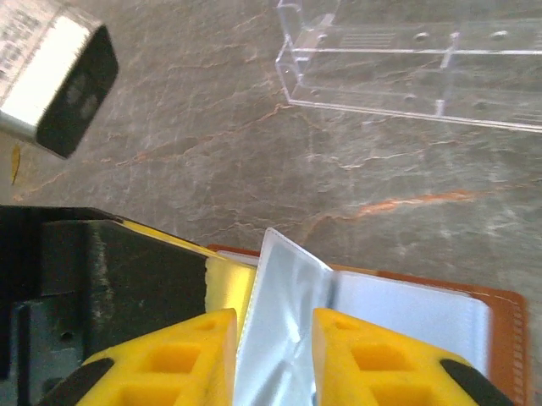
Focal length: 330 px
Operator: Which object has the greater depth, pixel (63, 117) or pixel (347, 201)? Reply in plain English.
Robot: Depth comparison of pixel (63, 117) and pixel (347, 201): the farther is pixel (347, 201).
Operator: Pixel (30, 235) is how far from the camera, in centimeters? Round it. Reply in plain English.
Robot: The camera is separated from pixel (30, 235) by 9 cm.
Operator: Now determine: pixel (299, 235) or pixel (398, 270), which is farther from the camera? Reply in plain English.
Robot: Of pixel (299, 235) and pixel (398, 270), the one with the larger depth is pixel (299, 235).
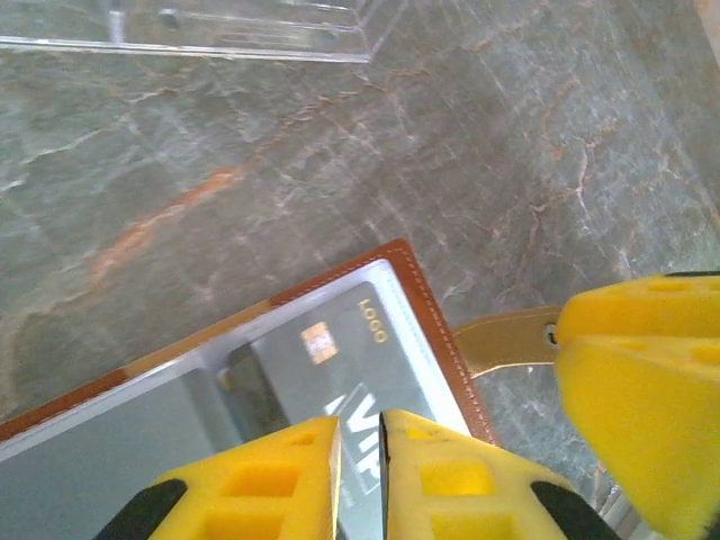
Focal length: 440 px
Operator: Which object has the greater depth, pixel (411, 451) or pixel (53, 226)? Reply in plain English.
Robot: Depth comparison of pixel (411, 451) and pixel (53, 226): the farther is pixel (53, 226).
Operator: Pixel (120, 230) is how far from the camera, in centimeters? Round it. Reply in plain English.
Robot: The camera is separated from pixel (120, 230) by 12 cm.
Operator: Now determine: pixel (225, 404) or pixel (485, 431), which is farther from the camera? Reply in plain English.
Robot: Of pixel (225, 404) and pixel (485, 431), the one with the larger depth is pixel (485, 431).
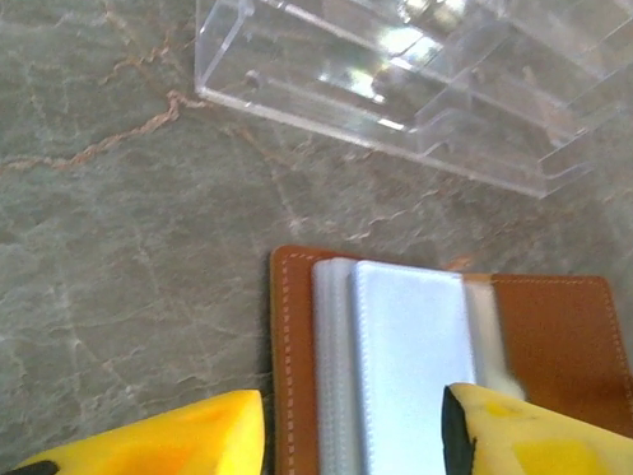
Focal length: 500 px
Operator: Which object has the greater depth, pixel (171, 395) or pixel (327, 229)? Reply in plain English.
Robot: Depth comparison of pixel (171, 395) and pixel (327, 229): the farther is pixel (327, 229).
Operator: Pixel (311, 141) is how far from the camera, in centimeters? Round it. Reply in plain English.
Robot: The camera is separated from pixel (311, 141) by 18 cm.
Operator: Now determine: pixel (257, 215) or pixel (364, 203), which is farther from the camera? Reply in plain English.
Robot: Of pixel (257, 215) and pixel (364, 203), the one with the larger depth is pixel (364, 203).
